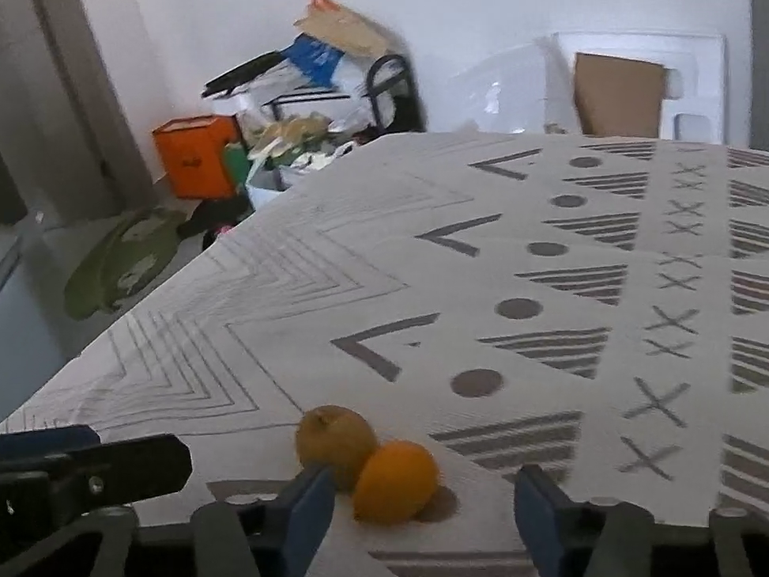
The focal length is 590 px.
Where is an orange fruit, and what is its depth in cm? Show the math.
Location: (394, 482)
Opposite edges: (380, 526), (416, 443)
Size in the image = √((416 − 380)² + (526 − 443)²) = 90 px
Real size ≈ 2.9 cm
Depth = focal length × real size / size in the image = 590 × 2.9 / 90 = 19.0 cm
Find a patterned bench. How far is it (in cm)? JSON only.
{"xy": [642, 301], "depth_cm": 23.0}
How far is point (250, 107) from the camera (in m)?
1.795
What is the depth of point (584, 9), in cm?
135.3
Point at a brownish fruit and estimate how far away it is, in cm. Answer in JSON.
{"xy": [337, 437], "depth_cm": 18.7}
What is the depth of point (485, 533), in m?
0.170
